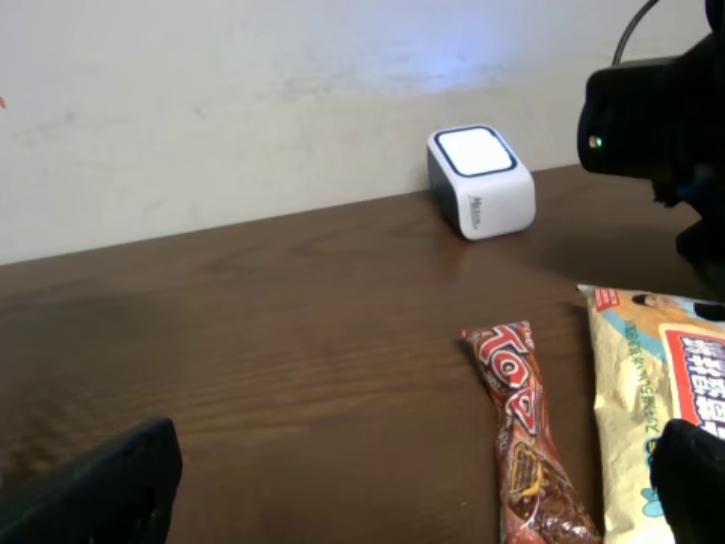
**Question:** what is distance of the spot at pixel (x=210, y=76) to the camera
Measure in cm. Reply in plain English.
**Answer:** 54.2 cm or so.

**Question:** Can you tell how far the spot at pixel (x=88, y=313) is from the camera? Measure in cm. Reply in plain English.
**Answer:** It's 48.4 cm away.

**Question:** Checking: how far is the spot at pixel (x=104, y=519) from my camera right now? Measure in cm. Reply in plain English.
**Answer:** Its depth is about 7.9 cm.

**Question:** If you measured from the camera, would the spot at pixel (x=629, y=189) or the spot at pixel (x=91, y=327) be closer? Reply in plain English.
**Answer:** Looks like the spot at pixel (x=91, y=327).

**Question:** Give me the range from the camera to the spot at pixel (x=227, y=148). Measure in cm. Reply in plain English.
**Answer:** It's roughly 58.1 cm from the lens.

**Question:** Camera-to-spot at pixel (x=419, y=304) range? Measure in cm. Reply in plain English.
**Answer:** About 43.0 cm.

